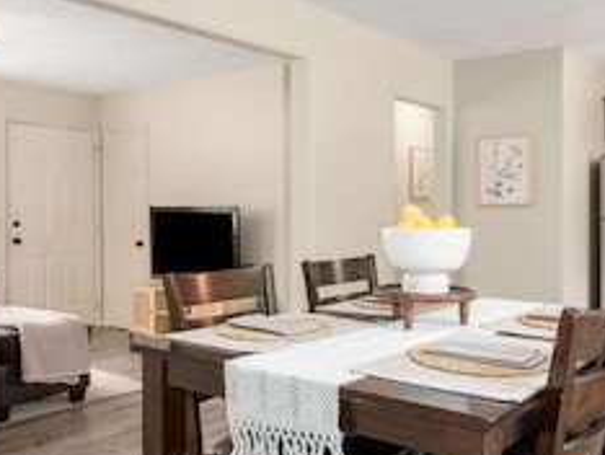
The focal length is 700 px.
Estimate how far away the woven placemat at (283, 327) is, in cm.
177.7
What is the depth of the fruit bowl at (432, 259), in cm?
193.9
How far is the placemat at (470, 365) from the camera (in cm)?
144.4
